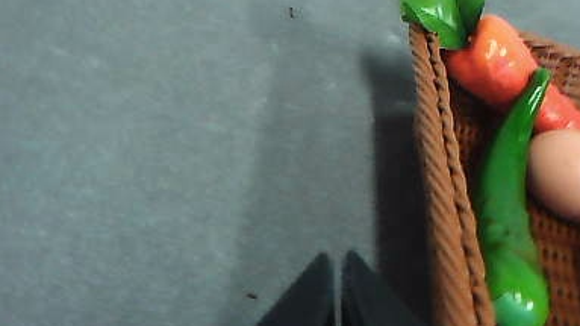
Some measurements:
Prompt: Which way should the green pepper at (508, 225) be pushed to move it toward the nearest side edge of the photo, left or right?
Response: right

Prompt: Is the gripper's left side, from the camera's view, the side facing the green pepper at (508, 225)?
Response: no

